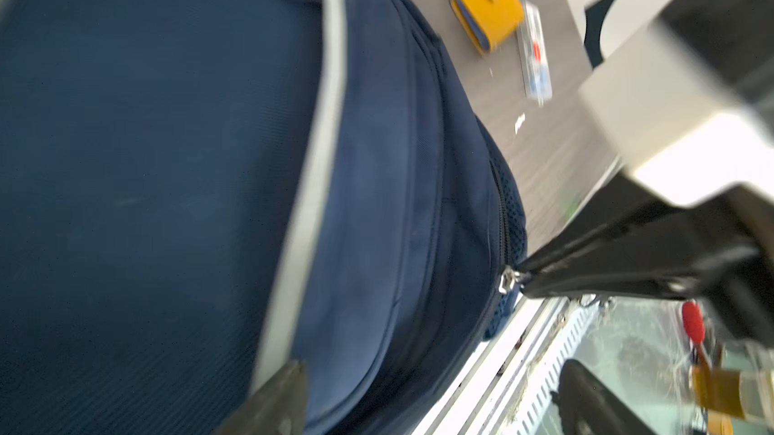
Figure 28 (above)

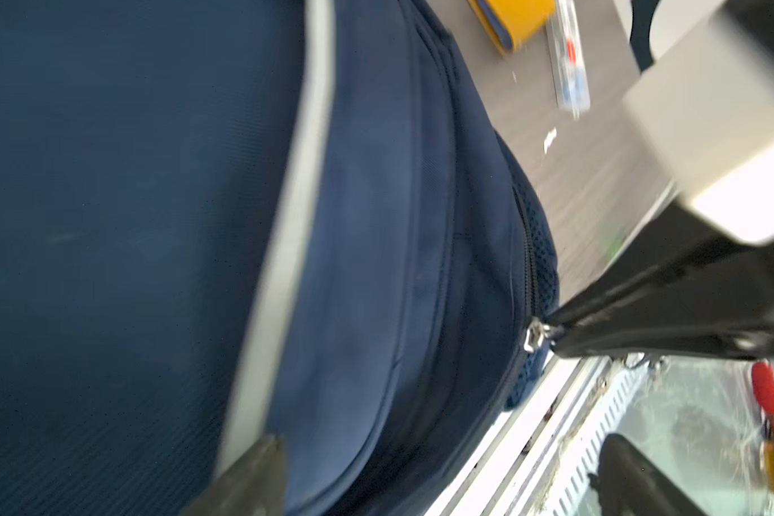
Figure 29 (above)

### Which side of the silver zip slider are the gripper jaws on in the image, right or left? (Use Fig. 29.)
left

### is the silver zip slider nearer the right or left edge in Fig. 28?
right

